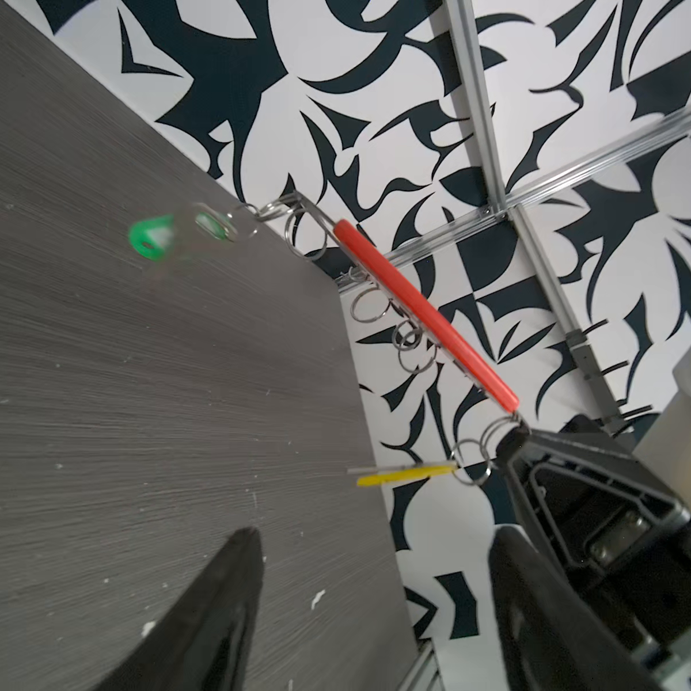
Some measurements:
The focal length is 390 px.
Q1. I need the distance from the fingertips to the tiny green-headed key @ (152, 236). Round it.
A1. 17 inches

